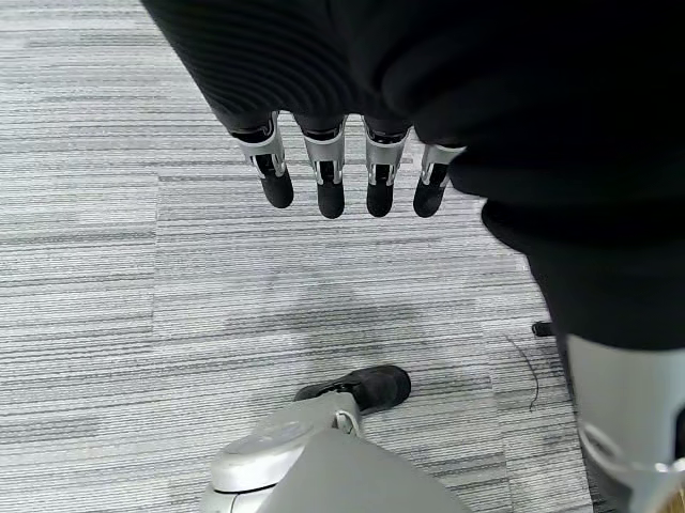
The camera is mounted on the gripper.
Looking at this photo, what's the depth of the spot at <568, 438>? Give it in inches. The picture puts the spot at <568, 438> at a depth of 21.6 in.
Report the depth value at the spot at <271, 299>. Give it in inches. The spot at <271, 299> has a depth from the camera of 21.8 in.
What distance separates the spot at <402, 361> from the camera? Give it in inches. In this image, the depth of the spot at <402, 361> is roughly 21.8 in.
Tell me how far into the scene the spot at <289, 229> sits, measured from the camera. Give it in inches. From where the picture was taken, the spot at <289, 229> is about 22.9 in away.
